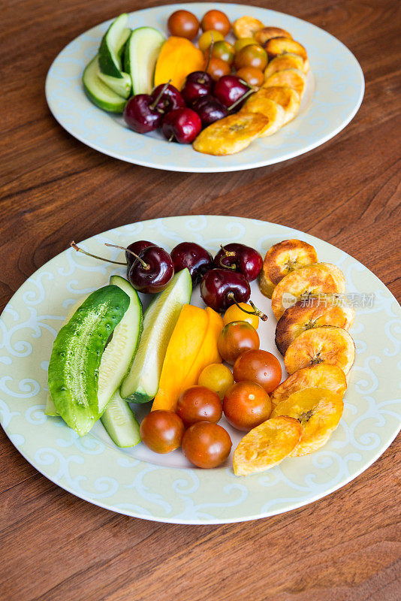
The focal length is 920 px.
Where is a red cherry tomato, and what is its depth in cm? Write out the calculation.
Position in the image: (246, 405)
Edges: (225, 416), (267, 394)
Size in the image = √((267 − 225)² + (416 − 394)²) = 47 px
Physical size ≈ 2.6 cm
Depth = focal length × physical size ÷ size in the image = 920 × 2.6 ÷ 47 = 50.9 cm
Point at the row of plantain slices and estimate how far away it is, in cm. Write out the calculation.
Position in the image: (303, 357)
Edges: (289, 456), (314, 249)
Size in the image = √((314 − 289)² + (456 − 249)²) = 209 px
Physical size ≈ 12.1 cm
Depth = focal length × physical size ÷ size in the image = 920 × 12.1 ÷ 209 = 53.3 cm
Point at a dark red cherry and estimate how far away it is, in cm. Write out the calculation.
Position in the image: (239, 260)
Edges: (218, 252), (261, 267)
Size in the image = √((261 − 218)² + (267 − 252)²) = 46 px
Physical size ≈ 3.0 cm
Depth = focal length × physical size ÷ size in the image = 920 × 3.0 ÷ 46 = 60.0 cm
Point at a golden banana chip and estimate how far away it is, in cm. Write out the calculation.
Position in the image: (312, 318)
Edges: (275, 331), (349, 304)
Size in the image = √((349 − 275)² + (331 − 304)²) = 79 px
Physical size ≈ 4.7 cm
Depth = focal length × physical size ÷ size in the image = 920 × 4.7 ÷ 79 = 54.7 cm
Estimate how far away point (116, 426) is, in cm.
51.5
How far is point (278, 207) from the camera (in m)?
0.687
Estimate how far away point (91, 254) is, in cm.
59.7
